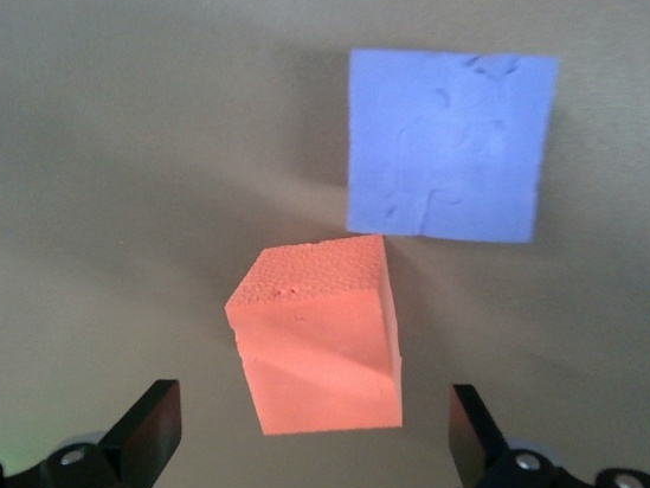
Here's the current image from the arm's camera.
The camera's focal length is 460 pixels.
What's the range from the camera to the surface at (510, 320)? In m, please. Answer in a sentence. It's about 0.222m away.
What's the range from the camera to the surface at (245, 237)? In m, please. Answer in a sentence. It's about 0.229m away.
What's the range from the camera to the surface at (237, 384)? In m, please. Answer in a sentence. It's about 0.260m away.
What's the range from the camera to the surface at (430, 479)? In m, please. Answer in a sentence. It's about 0.263m away.
